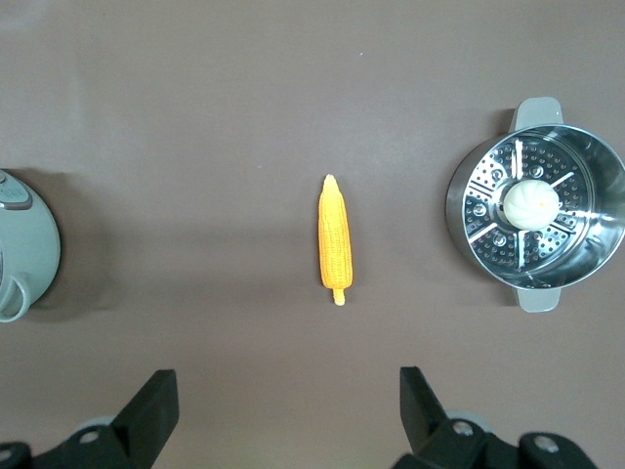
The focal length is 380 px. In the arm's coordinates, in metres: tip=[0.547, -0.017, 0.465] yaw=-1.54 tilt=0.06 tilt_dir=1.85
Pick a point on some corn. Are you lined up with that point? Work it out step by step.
Corn: pixel (335, 248)
Where the gripper would land: (320, 238)
Offset right in the image ~ 0.024 m
Offset up in the image ~ -0.015 m
Image right, in the arm's axes = (cos(yaw), sin(yaw)) = (cos(-1.54), sin(-1.54)) = (0.031, -1.000)
Image up, in the arm's axes = (-sin(yaw), cos(yaw)) = (1.000, 0.031)
Move = offset right * image right + offset up * image up = 0.024 * (0.031, -1.000) + (-0.015) * (1.000, 0.031) = (-0.014, -0.024) m
New position = tip + move = (0.547, -0.017) + (-0.014, -0.024) = (0.533, -0.041) m
Distance to move = sqrt((-0.014)**2 + (-0.024)**2) = 0.028 m
Lined up (within 0.02 m)? 0.028 >= 0.02, so no
